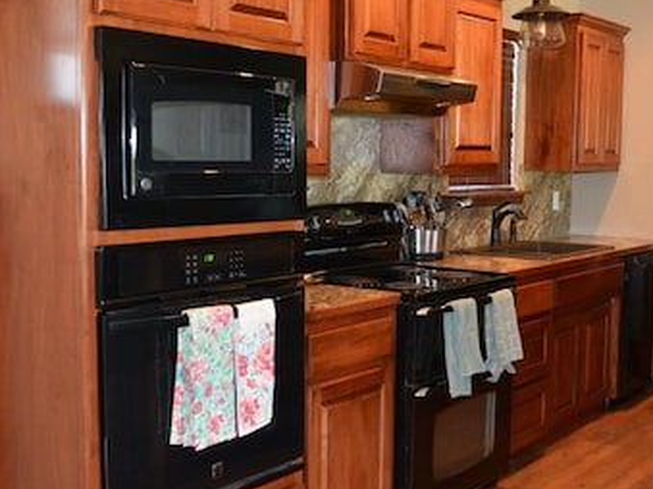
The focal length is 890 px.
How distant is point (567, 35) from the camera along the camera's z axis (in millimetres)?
5096

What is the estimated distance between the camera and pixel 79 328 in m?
2.21

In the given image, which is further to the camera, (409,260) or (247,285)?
(409,260)

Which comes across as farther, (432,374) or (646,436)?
(646,436)

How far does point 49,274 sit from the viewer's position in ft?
7.46

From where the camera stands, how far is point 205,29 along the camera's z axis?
2.43 meters

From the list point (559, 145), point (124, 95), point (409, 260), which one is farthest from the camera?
point (559, 145)

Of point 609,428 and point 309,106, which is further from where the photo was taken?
point 609,428

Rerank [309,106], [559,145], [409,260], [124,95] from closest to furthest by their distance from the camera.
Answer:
1. [124,95]
2. [309,106]
3. [409,260]
4. [559,145]

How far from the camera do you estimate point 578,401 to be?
4617 mm

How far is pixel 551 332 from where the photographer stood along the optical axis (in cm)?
431

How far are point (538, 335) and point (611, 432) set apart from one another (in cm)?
90

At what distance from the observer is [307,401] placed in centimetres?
286

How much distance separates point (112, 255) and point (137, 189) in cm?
18

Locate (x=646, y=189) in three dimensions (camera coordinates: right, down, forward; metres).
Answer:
(2.05, -0.35, 5.62)

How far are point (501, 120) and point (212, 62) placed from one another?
2.68m

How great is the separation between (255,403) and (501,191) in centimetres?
270

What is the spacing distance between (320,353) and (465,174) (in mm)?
1762

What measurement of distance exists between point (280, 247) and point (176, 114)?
1.77 feet

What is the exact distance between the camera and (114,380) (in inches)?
88.5

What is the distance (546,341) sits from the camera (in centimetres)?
427

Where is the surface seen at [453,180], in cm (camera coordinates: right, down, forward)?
(66, -33, 462)

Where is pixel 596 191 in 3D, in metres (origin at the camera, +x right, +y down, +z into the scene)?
(1.80, -0.35, 5.88)
